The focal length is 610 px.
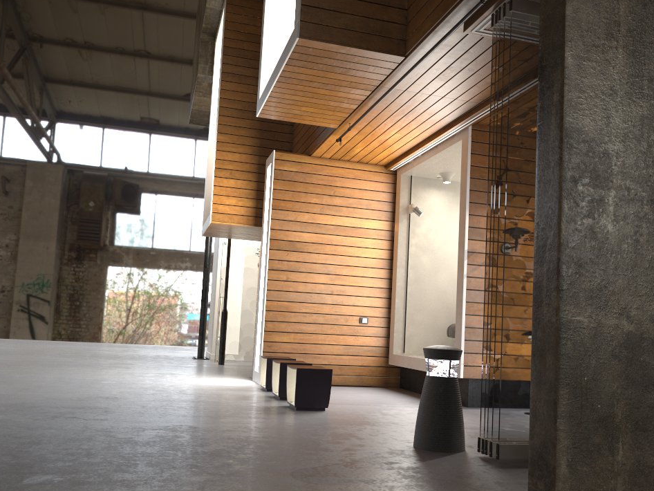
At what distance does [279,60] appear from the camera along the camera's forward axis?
5681mm

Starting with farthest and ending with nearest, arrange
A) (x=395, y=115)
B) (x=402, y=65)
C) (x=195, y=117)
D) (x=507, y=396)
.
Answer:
(x=195, y=117) → (x=395, y=115) → (x=402, y=65) → (x=507, y=396)

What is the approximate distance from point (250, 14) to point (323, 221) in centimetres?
365

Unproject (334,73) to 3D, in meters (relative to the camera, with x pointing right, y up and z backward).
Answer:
(0.07, 1.55, -5.62)

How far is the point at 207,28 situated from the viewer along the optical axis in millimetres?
10628

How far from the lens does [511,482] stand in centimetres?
324

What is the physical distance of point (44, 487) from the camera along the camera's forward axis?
8.79 ft

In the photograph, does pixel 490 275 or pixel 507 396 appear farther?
pixel 490 275

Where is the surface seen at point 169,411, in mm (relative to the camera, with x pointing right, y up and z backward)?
(-1323, -1398, -5082)

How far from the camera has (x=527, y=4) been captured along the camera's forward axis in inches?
162

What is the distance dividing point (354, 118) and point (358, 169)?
1.79 meters

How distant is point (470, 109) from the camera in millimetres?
6335

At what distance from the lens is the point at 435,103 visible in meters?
6.21

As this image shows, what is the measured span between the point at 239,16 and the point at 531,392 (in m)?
8.67

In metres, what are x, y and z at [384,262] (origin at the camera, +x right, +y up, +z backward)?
(0.80, -0.24, -8.45)

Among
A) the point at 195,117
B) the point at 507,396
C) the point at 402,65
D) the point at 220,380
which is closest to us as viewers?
the point at 507,396

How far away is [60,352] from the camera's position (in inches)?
476

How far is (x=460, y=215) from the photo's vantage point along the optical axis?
21.9 ft

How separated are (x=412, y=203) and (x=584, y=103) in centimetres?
635

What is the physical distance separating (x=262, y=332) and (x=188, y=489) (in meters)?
5.14

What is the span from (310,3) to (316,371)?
10.4 feet

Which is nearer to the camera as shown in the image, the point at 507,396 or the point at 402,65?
the point at 507,396

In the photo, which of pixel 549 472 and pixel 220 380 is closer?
pixel 549 472
